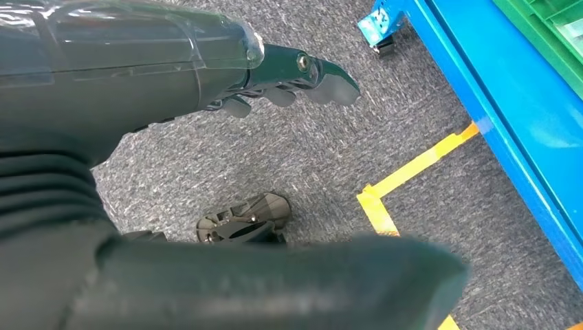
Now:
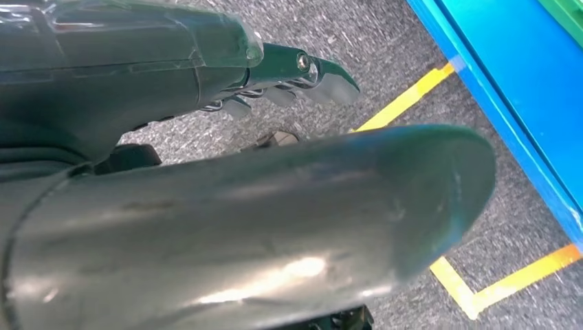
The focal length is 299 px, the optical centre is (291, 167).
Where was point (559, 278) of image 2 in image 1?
out of view
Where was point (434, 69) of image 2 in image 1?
[453, 134]
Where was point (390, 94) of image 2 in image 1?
[408, 154]
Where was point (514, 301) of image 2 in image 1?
out of view
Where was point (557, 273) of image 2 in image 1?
out of view
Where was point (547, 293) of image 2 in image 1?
out of view
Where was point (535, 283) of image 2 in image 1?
out of view
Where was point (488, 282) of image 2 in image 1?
out of view
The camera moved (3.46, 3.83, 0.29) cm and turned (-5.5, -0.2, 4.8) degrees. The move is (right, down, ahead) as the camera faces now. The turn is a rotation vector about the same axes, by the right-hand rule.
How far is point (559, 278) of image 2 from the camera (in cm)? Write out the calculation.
Match in image 1: out of view, so can't triangulate
Estimated depth ≈ 55.2 cm
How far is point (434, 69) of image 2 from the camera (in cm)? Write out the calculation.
Match in image 1: (453, 134)
Lens distortion: small
Corrected for the turn = (453, 134) rotated by (5.5, 0.2, -4.8) degrees = (453, 91)
Disparity in y = 91 − 69 = 22 px
Pixels from centre = 91 − 167 = -76 px
Depth = (focal length × move down − pixels from centre × move ahead) / disparity = (299 × 3.83 − (-76) × 0.29) / 22 = (1145.17 − (-22.04)) / 22 = 1167.21 / 22 = 53.1 cm
